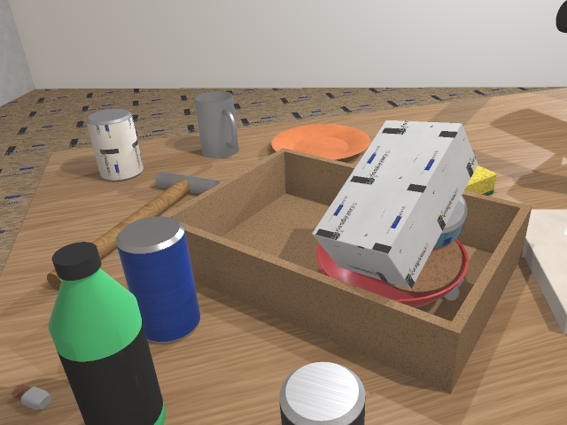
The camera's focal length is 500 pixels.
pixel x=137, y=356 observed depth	0.403 meters
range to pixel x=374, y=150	0.557 meters
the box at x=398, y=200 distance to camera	0.489 meters
